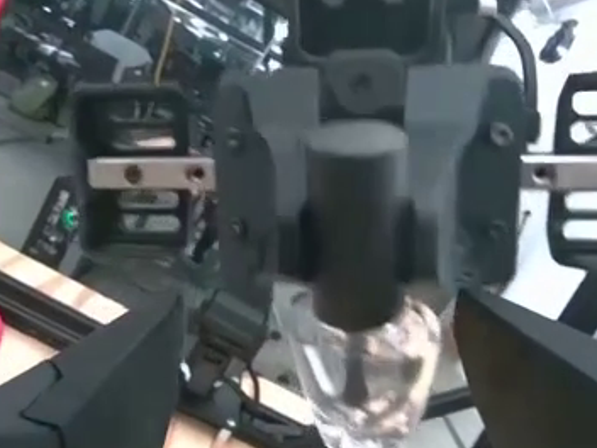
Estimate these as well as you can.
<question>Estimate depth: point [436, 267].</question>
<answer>0.089 metres.</answer>
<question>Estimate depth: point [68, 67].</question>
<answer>4.241 metres.</answer>
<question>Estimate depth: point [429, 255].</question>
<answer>0.090 metres.</answer>
